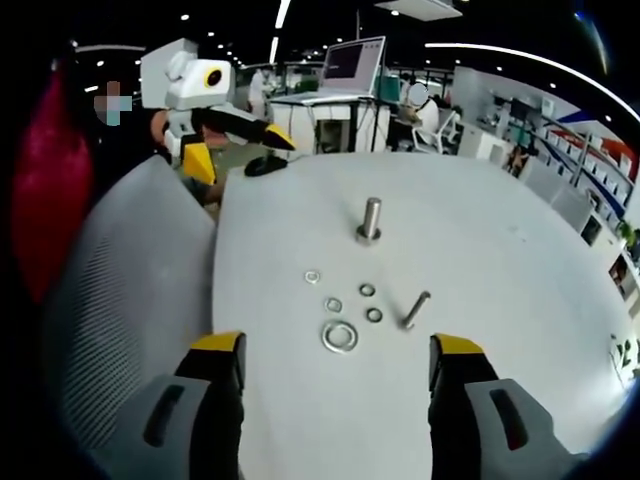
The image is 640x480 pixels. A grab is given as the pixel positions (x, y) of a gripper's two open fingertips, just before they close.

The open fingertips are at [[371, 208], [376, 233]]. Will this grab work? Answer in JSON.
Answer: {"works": true}

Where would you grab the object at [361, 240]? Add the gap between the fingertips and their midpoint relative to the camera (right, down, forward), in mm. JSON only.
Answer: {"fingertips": [[354, 217], [387, 222]], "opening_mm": 45, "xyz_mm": [56, -33, 280]}

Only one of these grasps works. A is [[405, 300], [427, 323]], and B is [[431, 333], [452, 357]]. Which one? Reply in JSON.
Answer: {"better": "A", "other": "misses"}

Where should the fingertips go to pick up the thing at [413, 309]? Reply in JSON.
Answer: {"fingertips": [[402, 301], [428, 322]]}

